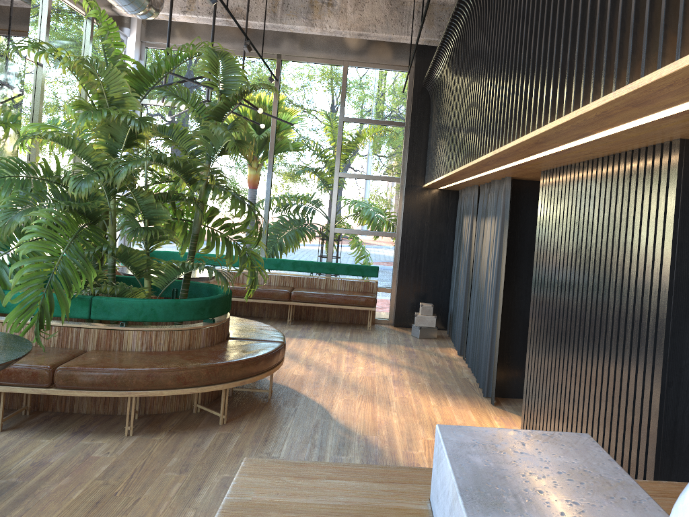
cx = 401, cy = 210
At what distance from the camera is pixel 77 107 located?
15.1 ft

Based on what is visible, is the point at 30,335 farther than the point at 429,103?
No

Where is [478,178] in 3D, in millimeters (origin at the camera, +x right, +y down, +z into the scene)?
(747, -316, 5779)

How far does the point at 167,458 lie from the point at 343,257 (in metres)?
5.18

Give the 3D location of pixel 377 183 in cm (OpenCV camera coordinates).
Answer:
(-35, -40, 879)

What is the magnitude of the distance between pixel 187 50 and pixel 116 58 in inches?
24.8

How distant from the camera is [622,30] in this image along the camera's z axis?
1939 millimetres

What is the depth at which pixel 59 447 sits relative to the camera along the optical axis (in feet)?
12.2

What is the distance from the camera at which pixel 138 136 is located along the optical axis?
16.4 ft

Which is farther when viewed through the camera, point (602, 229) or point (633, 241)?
point (602, 229)

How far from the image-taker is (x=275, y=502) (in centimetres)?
114

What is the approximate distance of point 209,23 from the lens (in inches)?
317

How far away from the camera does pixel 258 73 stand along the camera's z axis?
8.70 meters

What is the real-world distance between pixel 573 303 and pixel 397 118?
223 inches

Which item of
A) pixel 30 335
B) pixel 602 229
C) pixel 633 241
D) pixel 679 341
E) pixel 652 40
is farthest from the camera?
pixel 30 335

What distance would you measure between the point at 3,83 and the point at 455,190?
5514mm

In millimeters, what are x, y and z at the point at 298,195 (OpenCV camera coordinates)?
(-1506, -221, 8727)

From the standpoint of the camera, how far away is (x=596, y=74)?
214 centimetres

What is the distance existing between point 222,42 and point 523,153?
639 centimetres

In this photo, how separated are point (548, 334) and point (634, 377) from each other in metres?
1.31

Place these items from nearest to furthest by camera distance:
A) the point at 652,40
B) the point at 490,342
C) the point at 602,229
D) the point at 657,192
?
the point at 652,40
the point at 657,192
the point at 602,229
the point at 490,342

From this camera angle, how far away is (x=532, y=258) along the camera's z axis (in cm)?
554
